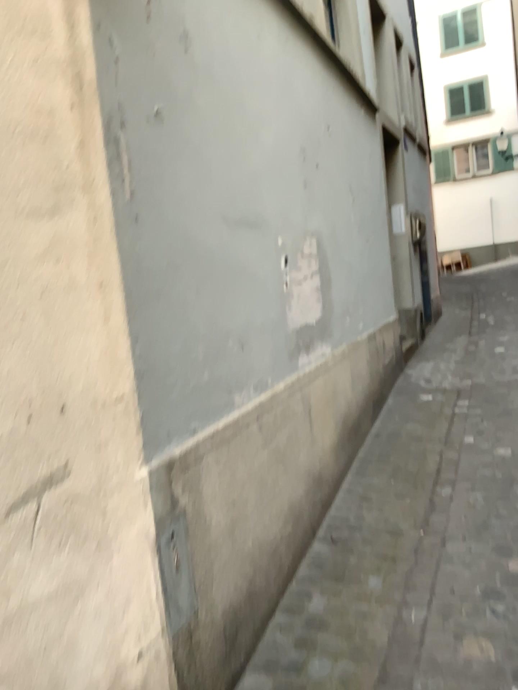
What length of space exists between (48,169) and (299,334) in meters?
1.73

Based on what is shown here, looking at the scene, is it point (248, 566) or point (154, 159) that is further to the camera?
point (248, 566)

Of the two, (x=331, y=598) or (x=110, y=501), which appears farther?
(x=331, y=598)

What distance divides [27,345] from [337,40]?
11.7ft

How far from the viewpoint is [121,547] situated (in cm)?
136

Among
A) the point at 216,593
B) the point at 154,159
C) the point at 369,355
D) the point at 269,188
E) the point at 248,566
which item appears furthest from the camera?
the point at 369,355

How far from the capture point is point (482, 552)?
2.43m

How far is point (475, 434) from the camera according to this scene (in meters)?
3.79

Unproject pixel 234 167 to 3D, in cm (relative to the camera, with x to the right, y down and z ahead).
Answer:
(-9, -66, 217)

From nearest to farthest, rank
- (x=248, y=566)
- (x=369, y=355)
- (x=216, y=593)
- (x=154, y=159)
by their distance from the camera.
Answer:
(x=154, y=159)
(x=216, y=593)
(x=248, y=566)
(x=369, y=355)

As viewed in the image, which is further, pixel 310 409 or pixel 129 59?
pixel 310 409

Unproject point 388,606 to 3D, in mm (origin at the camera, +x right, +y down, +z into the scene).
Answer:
(481, 987, 2174)

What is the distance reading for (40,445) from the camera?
1143 millimetres

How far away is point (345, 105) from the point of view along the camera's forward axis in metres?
4.05

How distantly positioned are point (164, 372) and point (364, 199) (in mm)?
3271

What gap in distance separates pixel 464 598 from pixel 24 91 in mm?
2148

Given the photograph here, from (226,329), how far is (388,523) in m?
1.38

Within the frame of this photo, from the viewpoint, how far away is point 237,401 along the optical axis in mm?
2066

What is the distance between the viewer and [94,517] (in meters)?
1.27

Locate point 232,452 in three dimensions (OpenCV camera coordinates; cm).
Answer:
(-9, 37, 197)

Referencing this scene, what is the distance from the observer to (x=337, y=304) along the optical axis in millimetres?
3445

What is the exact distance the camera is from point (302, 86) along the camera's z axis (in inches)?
121

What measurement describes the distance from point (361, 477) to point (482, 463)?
70 centimetres
